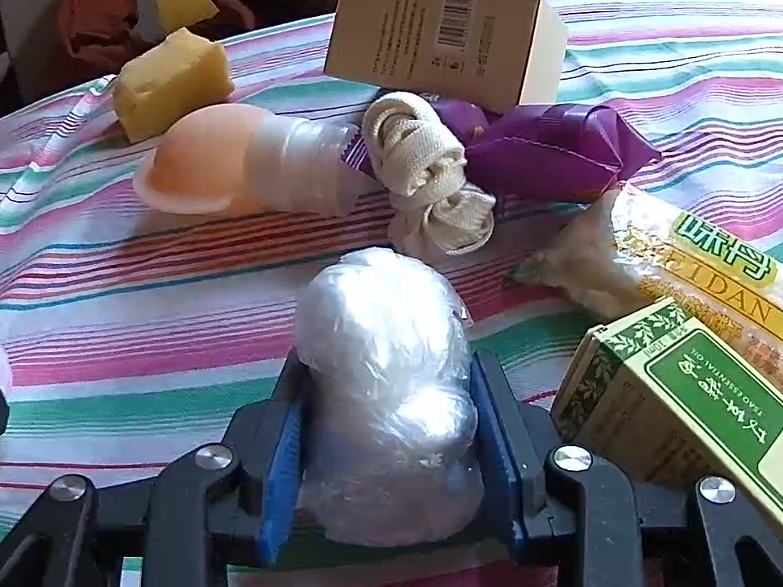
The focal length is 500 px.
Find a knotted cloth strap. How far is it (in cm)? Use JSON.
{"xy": [435, 177], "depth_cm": 14.4}
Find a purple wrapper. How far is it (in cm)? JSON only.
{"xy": [555, 146], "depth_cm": 14.1}
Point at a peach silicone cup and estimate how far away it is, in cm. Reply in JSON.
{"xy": [208, 162], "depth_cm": 17.1}
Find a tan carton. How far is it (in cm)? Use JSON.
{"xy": [441, 38], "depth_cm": 19.2}
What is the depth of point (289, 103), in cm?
26.1
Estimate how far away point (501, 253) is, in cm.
16.1
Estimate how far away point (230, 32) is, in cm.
53.0
